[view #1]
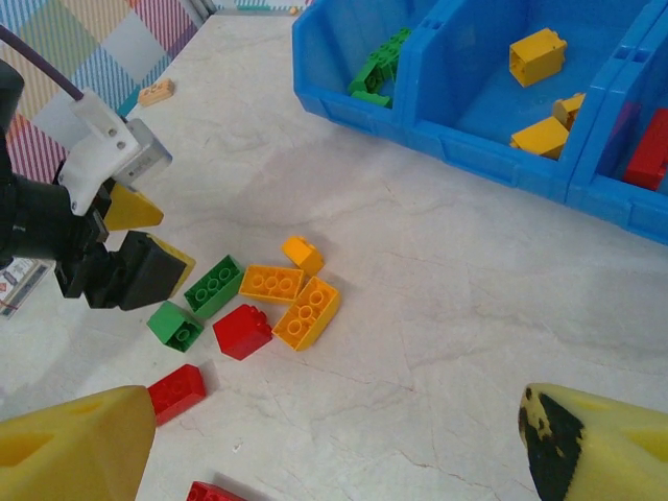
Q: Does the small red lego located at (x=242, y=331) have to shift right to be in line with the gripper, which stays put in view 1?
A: Yes
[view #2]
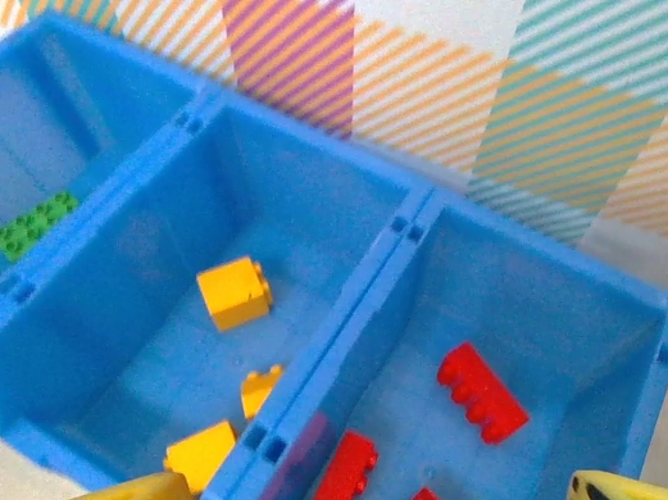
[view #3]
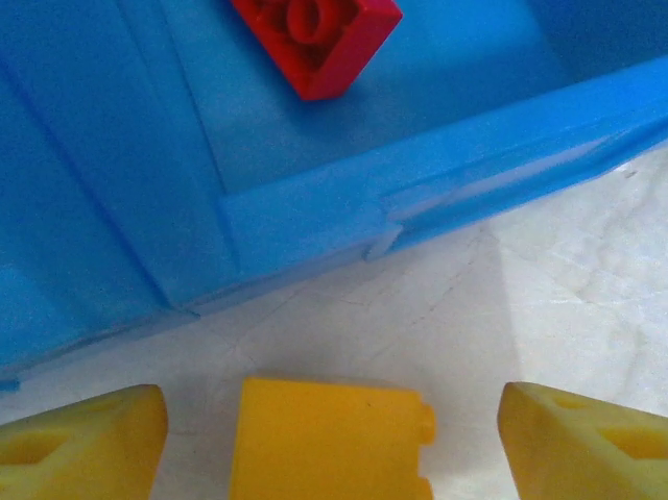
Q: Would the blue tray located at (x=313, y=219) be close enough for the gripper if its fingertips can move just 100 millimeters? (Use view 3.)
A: Yes
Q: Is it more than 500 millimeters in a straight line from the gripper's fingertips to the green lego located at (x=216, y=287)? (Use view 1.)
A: No
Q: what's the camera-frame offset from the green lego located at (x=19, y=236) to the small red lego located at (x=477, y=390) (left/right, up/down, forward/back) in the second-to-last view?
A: Right: 328 millimeters / down: 106 millimeters / back: 45 millimeters
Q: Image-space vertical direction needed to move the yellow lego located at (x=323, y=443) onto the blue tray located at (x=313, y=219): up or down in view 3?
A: Up
